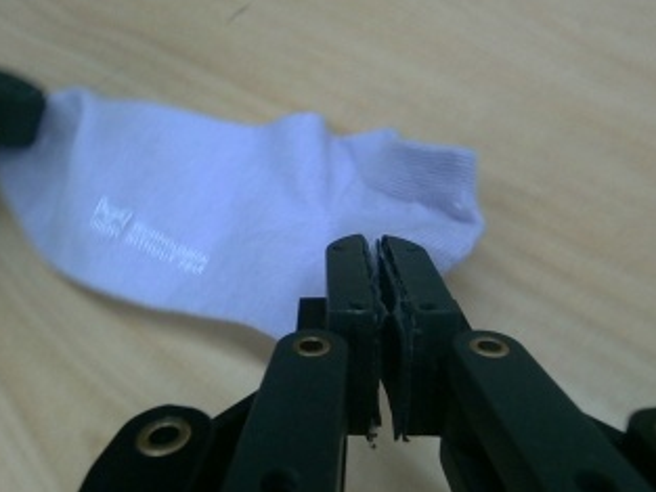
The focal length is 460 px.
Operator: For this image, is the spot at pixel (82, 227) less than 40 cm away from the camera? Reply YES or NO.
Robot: YES
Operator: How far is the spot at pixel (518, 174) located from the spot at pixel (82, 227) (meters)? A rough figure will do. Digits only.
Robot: 0.15
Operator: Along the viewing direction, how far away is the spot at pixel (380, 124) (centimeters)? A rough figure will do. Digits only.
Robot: 18
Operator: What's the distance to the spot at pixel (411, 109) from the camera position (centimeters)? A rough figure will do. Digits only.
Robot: 18
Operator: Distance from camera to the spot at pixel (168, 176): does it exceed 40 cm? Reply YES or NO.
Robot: NO
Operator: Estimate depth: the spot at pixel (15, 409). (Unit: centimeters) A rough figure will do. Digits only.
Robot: 14
